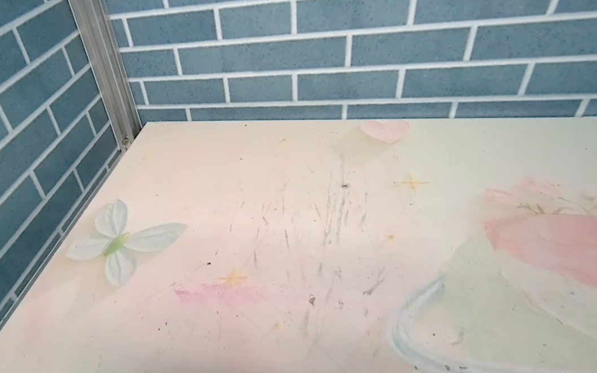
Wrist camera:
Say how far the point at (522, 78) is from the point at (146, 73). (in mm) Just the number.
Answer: 458
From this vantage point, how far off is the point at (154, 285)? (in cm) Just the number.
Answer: 30.6
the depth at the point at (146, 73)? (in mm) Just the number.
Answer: 509
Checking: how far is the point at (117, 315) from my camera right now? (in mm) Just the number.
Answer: 282
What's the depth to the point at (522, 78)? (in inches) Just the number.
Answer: 19.2
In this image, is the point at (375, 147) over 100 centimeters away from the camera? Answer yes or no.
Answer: No.
